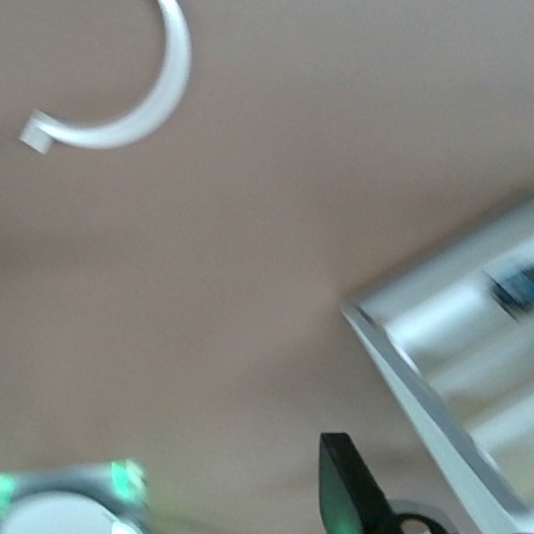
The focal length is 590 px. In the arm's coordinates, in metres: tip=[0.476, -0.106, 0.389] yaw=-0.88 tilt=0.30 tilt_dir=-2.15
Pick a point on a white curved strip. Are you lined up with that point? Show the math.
White curved strip: at (42, 130)
Going straight down, the gripper lands at: (135, 141)
Offset right in the image ≈ -0.079 m
Offset up in the image ≈ 0.016 m
Image right, in the arm's axes = (cos(yaw), sin(yaw)) = (cos(-0.88), sin(-0.88)) = (0.637, -0.771)
Image up, in the arm's axes = (-sin(yaw), cos(yaw)) = (0.771, 0.637)
Move = offset right × image right + offset up × image up = -0.079 × (0.637, -0.771) + 0.016 × (0.771, 0.637) = (-0.038, 0.071) m
Target = tip + move = (0.476, -0.106) + (-0.038, 0.071) = (0.438, -0.035) m
Length of the move = √((-0.038)² + 0.071²) = 0.081 m
Lined up (within 0.02 m)? 0.081 ≥ 0.02, so no
